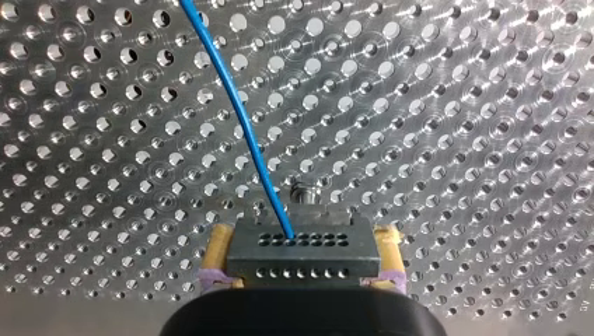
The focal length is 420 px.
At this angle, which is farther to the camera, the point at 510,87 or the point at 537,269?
the point at 537,269

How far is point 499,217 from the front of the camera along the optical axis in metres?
0.270

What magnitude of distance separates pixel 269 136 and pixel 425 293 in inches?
6.21

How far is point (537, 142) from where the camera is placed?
24.7cm

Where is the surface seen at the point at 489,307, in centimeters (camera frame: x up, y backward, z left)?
(-9.1, -30.4, -13.7)

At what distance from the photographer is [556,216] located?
0.882ft

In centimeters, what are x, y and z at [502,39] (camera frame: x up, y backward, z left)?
(7.3, -22.2, -10.6)

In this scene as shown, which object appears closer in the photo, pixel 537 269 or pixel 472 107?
pixel 472 107

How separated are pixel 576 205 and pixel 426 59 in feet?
0.451

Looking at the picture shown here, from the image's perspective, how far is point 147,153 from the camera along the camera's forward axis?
25.7 centimetres

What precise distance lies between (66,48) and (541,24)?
25.1 cm

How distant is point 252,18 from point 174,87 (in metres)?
0.058

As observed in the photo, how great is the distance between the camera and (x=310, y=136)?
248 mm

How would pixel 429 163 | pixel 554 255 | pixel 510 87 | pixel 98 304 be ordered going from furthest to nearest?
pixel 98 304
pixel 554 255
pixel 429 163
pixel 510 87

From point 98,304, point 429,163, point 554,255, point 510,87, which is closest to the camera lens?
point 510,87

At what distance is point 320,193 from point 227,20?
114mm

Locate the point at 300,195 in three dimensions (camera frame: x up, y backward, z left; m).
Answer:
(-0.009, -0.257, -0.001)

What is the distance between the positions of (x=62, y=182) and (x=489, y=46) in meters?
0.262

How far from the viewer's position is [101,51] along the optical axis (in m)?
0.229

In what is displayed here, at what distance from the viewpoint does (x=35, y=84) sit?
238 mm

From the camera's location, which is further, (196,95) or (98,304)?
(98,304)

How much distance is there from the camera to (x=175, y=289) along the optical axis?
30.2 cm

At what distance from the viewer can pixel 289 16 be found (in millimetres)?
219
